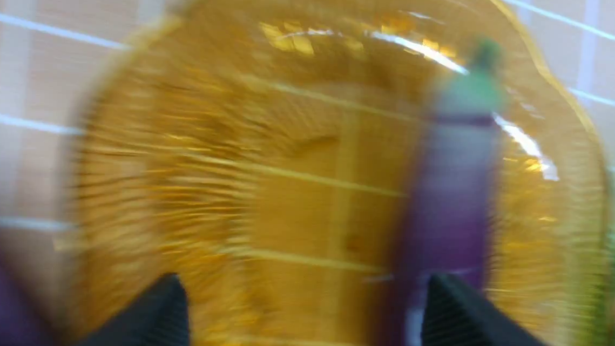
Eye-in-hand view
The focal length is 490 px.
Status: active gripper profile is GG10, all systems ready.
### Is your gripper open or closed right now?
Open

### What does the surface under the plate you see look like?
Light-colored with white grid lines

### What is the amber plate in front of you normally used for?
Serving food

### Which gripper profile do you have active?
GG10

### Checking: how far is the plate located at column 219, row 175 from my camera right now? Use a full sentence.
From the viewpoint of this photo, the plate located at column 219, row 175 is 214 mm away.

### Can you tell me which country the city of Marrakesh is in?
Marrakesh is in Morocco.

